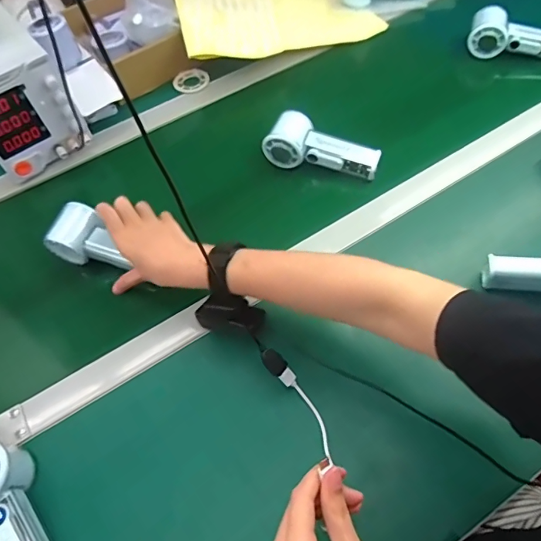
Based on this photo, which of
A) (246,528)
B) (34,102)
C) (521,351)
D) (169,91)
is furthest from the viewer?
(169,91)

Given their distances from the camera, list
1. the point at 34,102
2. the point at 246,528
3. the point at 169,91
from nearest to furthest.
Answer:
the point at 246,528
the point at 34,102
the point at 169,91

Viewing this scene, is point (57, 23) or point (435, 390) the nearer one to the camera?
point (435, 390)

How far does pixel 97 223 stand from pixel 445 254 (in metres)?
0.428

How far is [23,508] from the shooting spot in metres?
0.422

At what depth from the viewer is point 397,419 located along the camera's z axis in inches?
18.03

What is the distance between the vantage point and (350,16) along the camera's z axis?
0.807 meters

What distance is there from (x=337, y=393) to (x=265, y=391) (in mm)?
75

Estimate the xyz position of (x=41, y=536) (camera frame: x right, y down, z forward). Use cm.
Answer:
(-19.9, 23.2, 41.6)

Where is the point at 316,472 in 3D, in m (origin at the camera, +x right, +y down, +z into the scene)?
(0.032, 0.138, 0.319)

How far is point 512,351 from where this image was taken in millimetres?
296

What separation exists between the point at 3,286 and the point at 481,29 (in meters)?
0.903

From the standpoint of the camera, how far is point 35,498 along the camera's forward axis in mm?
446

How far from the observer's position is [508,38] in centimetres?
71.6

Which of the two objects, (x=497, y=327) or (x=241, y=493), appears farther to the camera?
(x=241, y=493)

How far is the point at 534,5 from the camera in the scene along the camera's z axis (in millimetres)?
1094

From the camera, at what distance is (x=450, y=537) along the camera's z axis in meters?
0.408

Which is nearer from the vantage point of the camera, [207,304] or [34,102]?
[207,304]

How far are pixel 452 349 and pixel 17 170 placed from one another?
605 mm

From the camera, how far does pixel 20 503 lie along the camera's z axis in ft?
1.383

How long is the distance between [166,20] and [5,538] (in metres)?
0.664

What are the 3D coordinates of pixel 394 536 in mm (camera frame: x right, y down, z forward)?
(111, 235, 412)

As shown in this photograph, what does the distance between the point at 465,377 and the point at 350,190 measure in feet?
1.186
